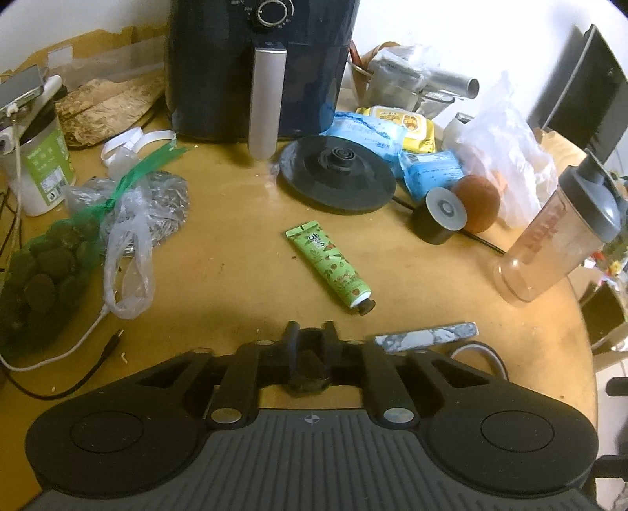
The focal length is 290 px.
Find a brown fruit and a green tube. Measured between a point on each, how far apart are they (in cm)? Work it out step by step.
Brown fruit: at (477, 203), depth: about 29.4 cm
Green tube: at (330, 267), depth: about 23.5 cm
Offset in the image plane: about 18.9 cm
Depth offset = 29.4 - 23.5 = 5.9 cm
Straight-line distance = sqrt(offset in the image plane^2 + depth offset^2) = sqrt(18.9^2 + 5.9^2) = 19.8 cm
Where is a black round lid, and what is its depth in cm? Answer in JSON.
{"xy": [338, 177], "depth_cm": 30.3}
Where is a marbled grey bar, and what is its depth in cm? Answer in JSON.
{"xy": [426, 338], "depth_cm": 22.4}
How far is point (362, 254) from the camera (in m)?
0.272
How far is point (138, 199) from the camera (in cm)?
22.3
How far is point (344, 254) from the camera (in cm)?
26.8
